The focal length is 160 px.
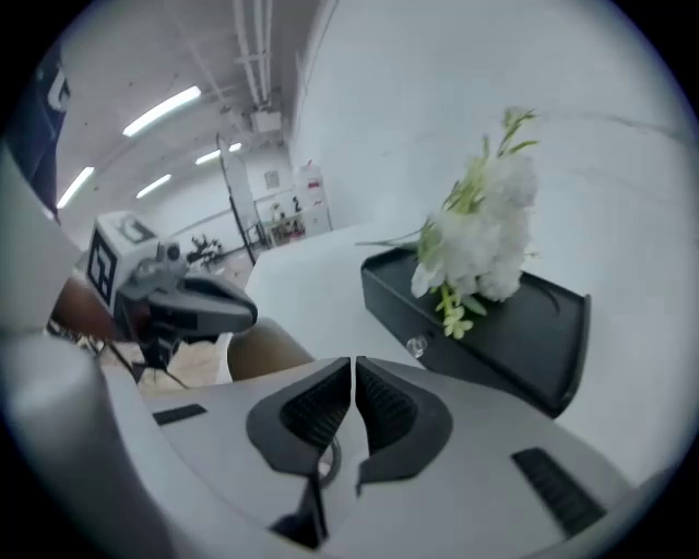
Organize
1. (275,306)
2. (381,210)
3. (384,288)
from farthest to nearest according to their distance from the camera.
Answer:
(381,210), (275,306), (384,288)

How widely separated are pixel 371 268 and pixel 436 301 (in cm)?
10.2

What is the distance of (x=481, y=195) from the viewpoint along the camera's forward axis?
9.1cm

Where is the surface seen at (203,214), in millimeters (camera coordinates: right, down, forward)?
(-4700, -2001, 3959)

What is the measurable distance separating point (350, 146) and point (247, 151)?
5.274 metres

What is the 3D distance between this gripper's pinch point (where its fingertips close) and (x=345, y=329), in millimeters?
135

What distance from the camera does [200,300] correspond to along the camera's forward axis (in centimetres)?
12.2

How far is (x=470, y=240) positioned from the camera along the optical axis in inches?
3.83

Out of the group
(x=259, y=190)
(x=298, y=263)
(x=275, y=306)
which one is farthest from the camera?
(x=259, y=190)

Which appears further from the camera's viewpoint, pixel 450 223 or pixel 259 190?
pixel 259 190

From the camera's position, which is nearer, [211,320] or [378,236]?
[211,320]

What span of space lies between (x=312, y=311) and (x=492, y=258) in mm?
269

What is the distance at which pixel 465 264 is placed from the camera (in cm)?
10.0

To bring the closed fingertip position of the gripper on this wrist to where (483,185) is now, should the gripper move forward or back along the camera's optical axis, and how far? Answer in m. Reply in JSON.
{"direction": "back", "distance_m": 0.019}

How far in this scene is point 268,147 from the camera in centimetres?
393.2

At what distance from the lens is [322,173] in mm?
1554

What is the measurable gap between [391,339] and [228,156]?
6.471ft

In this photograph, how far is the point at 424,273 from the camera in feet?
0.403

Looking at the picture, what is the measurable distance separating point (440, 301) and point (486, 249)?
0.214 ft

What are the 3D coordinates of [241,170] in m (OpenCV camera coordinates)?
(-1.415, -1.367, 1.652)

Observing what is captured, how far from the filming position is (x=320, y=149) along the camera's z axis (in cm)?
135.3

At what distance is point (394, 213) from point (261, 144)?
5.637 meters

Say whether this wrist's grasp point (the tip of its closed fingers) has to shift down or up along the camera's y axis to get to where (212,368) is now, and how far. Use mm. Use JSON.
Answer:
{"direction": "down", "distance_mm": 799}

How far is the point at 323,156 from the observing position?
1.351 m

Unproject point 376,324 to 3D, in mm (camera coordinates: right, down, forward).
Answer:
(33, 68, 232)

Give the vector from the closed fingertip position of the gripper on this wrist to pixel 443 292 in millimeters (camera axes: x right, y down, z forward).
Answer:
(76, -42, 10)
